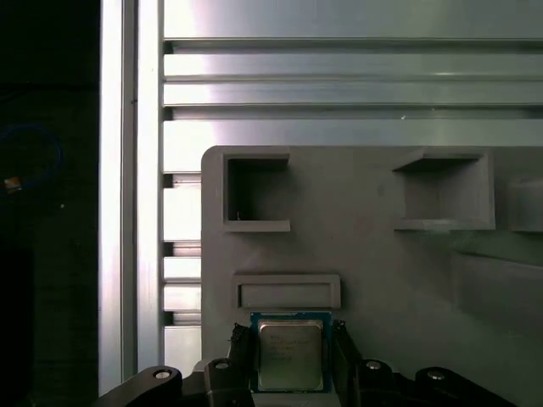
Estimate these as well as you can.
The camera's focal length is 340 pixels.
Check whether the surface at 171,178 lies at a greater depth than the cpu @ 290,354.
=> yes
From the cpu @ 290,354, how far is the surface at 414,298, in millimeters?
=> 84
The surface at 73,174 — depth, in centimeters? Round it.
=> 104
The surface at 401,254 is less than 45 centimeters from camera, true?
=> yes
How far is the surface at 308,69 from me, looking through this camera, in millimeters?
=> 199
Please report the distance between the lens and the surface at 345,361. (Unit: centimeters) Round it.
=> 12
